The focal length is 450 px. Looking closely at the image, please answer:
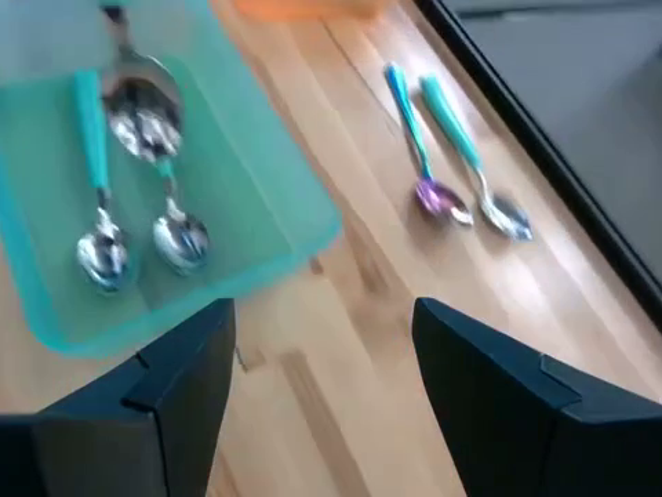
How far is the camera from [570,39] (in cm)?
224.0

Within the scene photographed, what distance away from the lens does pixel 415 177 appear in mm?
420

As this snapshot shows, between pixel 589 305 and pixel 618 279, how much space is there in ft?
0.17

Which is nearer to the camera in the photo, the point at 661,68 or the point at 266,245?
the point at 266,245

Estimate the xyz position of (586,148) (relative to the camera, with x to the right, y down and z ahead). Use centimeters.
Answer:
(103.1, -40.4, 190.0)

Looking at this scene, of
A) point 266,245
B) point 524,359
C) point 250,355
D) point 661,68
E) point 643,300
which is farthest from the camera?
point 661,68

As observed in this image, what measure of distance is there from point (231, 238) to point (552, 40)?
237.1cm

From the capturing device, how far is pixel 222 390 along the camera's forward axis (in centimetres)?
9.2

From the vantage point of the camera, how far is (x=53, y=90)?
1.117 ft

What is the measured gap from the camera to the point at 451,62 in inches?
20.20

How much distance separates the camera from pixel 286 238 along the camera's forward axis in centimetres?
34.9

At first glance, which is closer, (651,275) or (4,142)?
(4,142)

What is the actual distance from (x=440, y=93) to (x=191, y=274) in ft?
1.03

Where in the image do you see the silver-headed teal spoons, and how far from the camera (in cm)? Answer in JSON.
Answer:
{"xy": [104, 254], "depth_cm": 28.4}

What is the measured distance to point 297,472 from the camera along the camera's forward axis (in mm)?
279

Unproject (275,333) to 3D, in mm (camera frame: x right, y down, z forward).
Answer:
(-40, 59, 313)

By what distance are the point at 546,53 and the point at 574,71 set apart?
0.15 meters

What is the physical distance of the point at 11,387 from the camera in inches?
9.73
